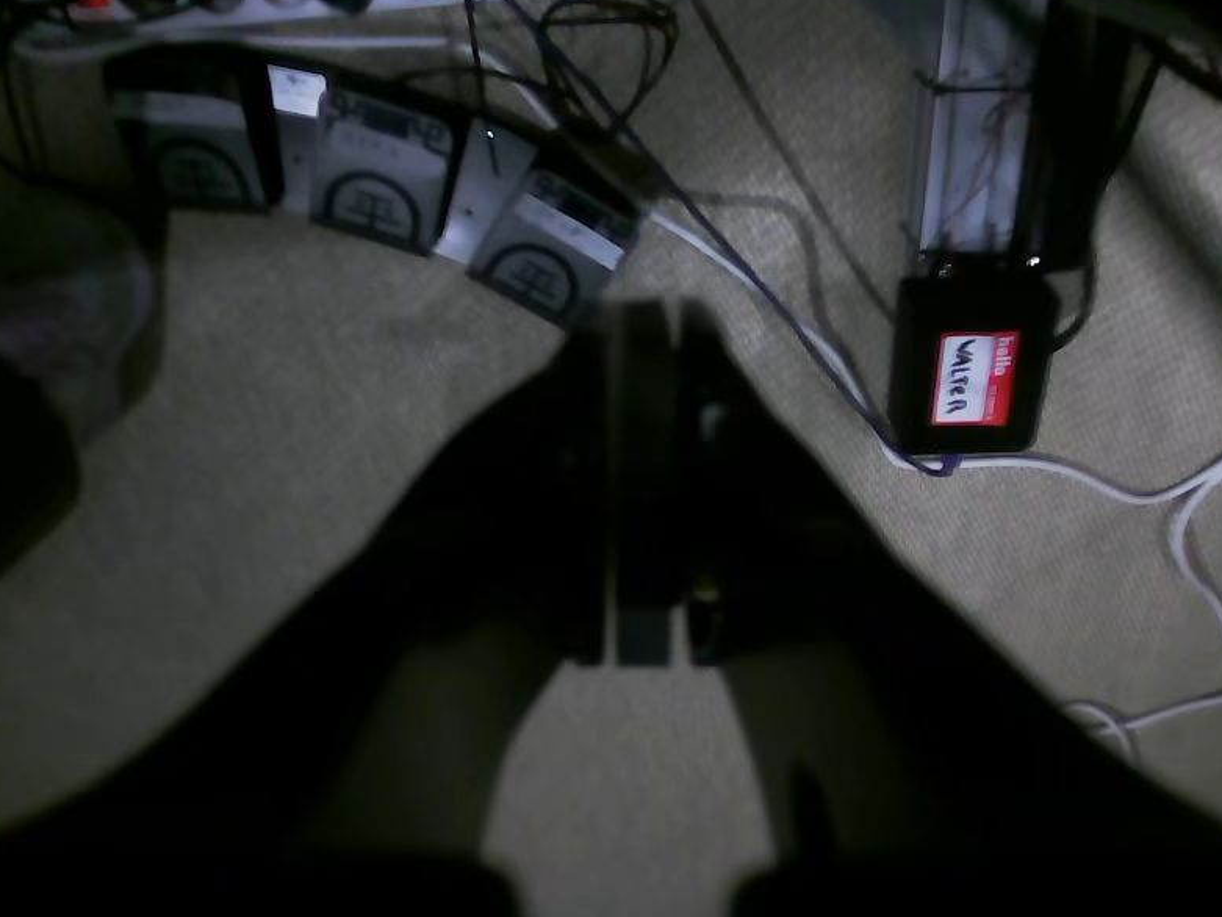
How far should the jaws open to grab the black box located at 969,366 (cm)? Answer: 10.4 cm
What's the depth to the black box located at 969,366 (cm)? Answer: 58.7 cm
